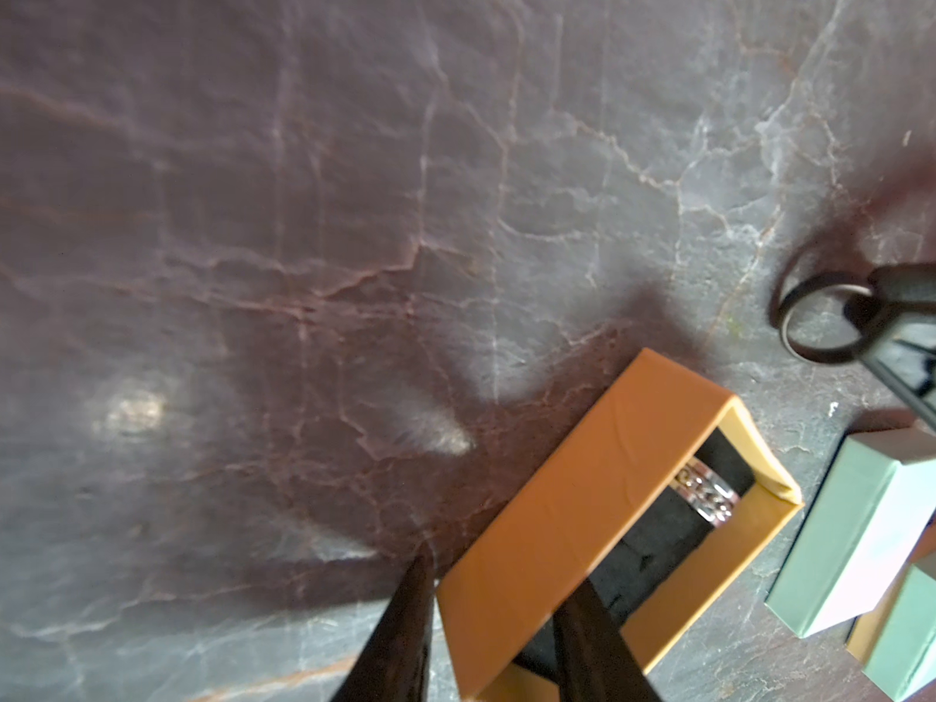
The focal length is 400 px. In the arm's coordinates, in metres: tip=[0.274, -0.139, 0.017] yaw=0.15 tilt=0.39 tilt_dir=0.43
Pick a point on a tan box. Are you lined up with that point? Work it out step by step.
Tan box: at (580, 505)
Where the gripper would land: (493, 571)
Gap right in the image: about 0.016 m
Gap up in the image: about 0.023 m
Image right, in the arm's axes = (cos(yaw), sin(yaw)) = (cos(0.15), sin(0.15)) = (0.989, 0.149)
Image up, in the arm's axes = (-sin(yaw), cos(yaw)) = (-0.149, 0.989)
Move = gap right * image right + gap up * image up = 0.016 * (0.989, 0.149) + 0.023 * (-0.149, 0.989) = (0.012, 0.025) m
Target = tip + move = (0.274, -0.139) + (0.012, 0.025) = (0.286, -0.114) m
Distance to move = sqrt(0.012^2 + 0.025^2) = 0.028 m
Lined up (within 0.02 m)? 0.028 >= 0.02, so no
